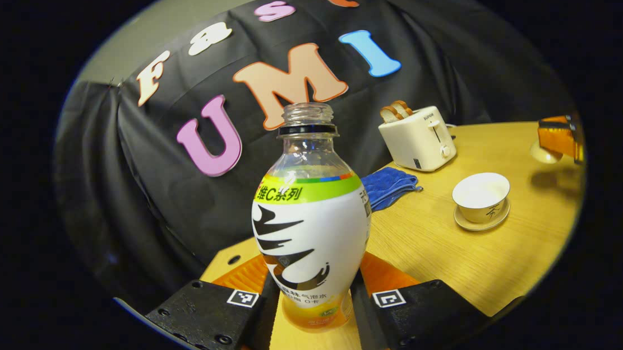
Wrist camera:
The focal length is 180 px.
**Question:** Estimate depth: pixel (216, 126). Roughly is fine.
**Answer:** That's 63 cm.

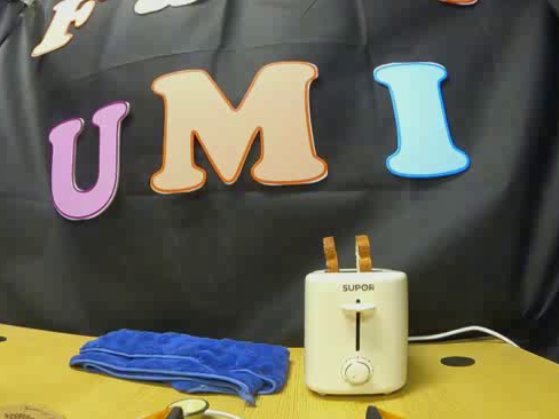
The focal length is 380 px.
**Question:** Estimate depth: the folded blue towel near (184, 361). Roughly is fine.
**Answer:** That's 47 cm.

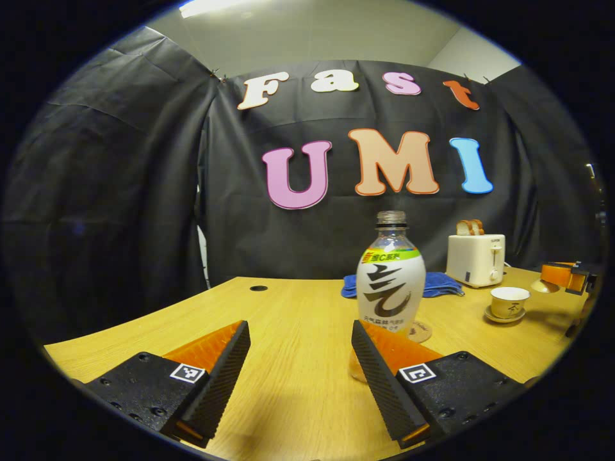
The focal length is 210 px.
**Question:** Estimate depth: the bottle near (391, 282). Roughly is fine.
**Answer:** That's 15 cm.

